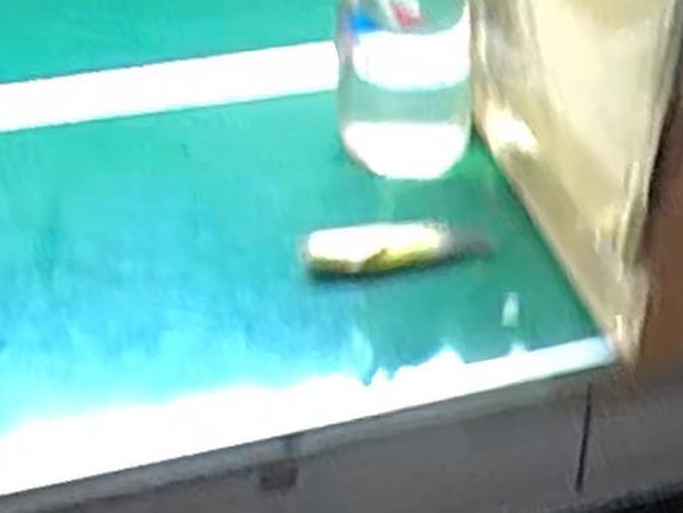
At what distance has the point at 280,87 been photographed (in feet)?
2.690

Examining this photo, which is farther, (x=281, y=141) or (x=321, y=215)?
(x=281, y=141)

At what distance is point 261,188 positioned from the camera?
0.706 m

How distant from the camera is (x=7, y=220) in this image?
2.276 feet

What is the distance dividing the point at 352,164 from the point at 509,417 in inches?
8.71

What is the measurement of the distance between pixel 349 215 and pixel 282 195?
5.7 cm

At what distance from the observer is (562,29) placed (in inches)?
26.72

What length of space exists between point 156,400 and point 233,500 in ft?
0.228

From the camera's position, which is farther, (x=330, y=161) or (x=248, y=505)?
(x=330, y=161)

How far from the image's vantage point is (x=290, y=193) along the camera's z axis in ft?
2.261

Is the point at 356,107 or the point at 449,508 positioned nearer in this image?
the point at 449,508

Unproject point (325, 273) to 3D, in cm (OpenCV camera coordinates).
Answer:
(-0.9, 1.0, 61.6)

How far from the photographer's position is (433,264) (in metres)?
0.629

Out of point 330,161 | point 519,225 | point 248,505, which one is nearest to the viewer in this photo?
point 248,505

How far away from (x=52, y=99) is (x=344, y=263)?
0.350m

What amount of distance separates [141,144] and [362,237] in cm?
22.0

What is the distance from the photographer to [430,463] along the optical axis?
586 mm

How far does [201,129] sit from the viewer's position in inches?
30.94

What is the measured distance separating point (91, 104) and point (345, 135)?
216 millimetres

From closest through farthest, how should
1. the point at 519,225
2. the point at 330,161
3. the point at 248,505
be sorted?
the point at 248,505 < the point at 519,225 < the point at 330,161

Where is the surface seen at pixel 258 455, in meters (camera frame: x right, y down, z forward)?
(-0.040, 0.096, 0.535)

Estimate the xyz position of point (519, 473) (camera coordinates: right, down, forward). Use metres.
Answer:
(0.100, 0.122, 0.615)

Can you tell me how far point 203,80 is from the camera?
2.781 feet
